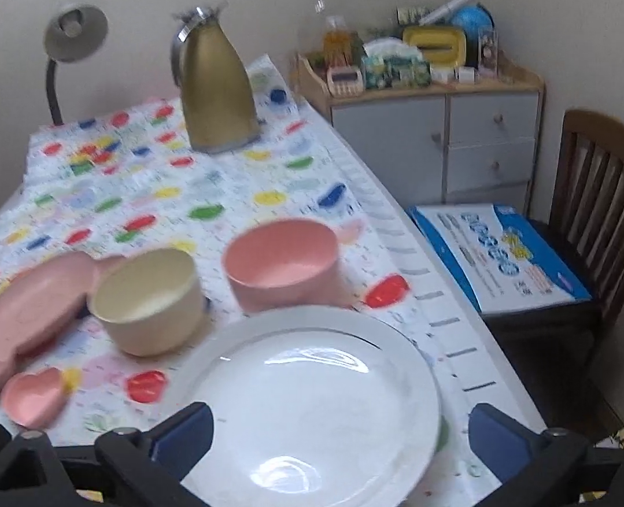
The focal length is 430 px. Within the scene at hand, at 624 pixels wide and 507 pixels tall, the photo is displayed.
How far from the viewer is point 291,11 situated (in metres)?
1.07

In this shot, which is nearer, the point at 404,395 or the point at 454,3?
the point at 404,395

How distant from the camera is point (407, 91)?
94.9 centimetres

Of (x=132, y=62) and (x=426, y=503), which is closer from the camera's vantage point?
(x=426, y=503)

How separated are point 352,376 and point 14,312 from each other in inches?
17.44

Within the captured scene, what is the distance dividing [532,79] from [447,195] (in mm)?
416

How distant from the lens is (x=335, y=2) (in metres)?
1.08

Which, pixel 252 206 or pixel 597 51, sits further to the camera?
pixel 597 51

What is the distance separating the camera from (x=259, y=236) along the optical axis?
17.20 inches

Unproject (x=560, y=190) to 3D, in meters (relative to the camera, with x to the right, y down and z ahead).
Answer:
(0.647, -0.184, 0.994)

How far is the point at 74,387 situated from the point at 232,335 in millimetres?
170

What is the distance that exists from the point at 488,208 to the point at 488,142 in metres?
0.18

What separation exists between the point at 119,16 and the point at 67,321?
94.6 cm

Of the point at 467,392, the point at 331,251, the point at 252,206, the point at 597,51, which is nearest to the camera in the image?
the point at 467,392

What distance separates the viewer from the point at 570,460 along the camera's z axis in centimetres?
6.6

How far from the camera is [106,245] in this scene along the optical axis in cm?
56.3

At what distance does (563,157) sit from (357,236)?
2.571 ft

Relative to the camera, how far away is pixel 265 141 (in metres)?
0.81

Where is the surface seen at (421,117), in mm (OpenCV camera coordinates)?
(256, -331, 976)

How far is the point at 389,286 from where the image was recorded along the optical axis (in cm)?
41.1

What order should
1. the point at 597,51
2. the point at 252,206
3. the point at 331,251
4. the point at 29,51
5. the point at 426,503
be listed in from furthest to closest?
the point at 29,51
the point at 597,51
the point at 252,206
the point at 331,251
the point at 426,503

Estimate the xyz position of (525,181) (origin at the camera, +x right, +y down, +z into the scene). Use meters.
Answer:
(0.610, -0.224, 1.131)

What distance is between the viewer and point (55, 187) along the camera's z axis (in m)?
0.84
